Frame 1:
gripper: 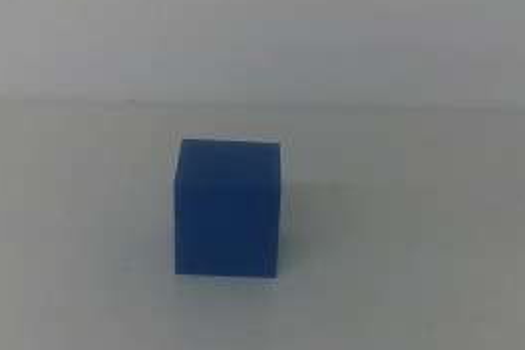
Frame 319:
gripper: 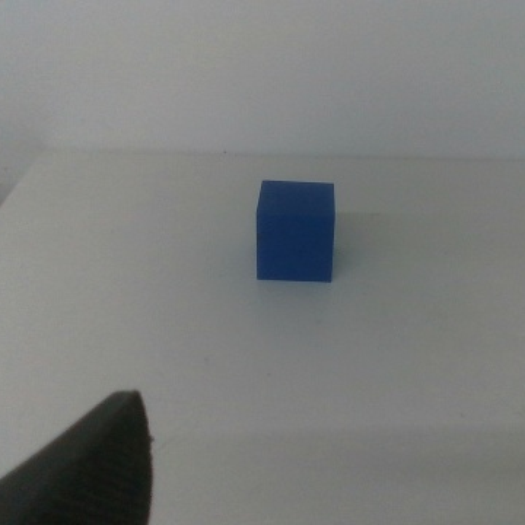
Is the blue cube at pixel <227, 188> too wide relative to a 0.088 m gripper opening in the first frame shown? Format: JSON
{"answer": false}
